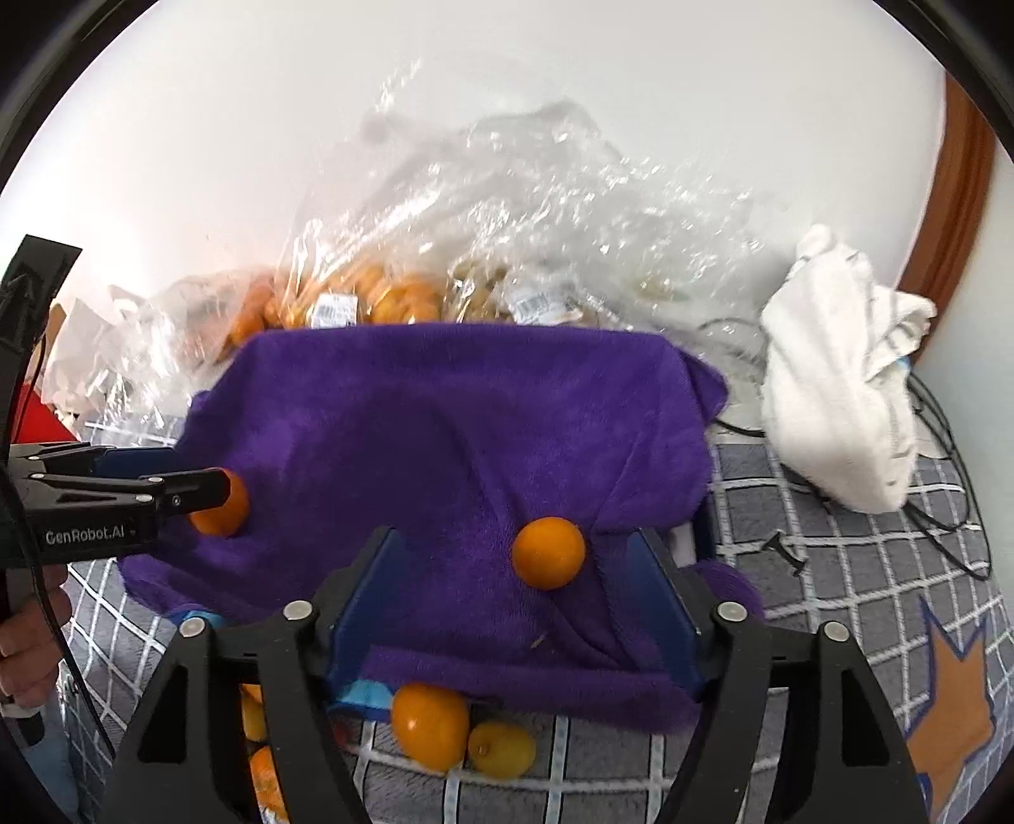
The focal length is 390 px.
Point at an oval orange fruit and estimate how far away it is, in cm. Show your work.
Position in the image: (547, 553)
Endpoints: (531, 586), (565, 520)
Apparent size = √((565 - 531)² + (586 - 520)²) = 74 px
Real size ≈ 3.2 cm
Depth = focal length · real size / apparent size = 390 · 3.2 / 74 = 16.9 cm
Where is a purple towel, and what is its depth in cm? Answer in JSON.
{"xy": [452, 436], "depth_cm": 23.2}
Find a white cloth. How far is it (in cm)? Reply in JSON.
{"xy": [840, 421], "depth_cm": 16.3}
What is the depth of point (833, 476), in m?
0.167
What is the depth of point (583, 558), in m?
0.161
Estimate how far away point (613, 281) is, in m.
0.287
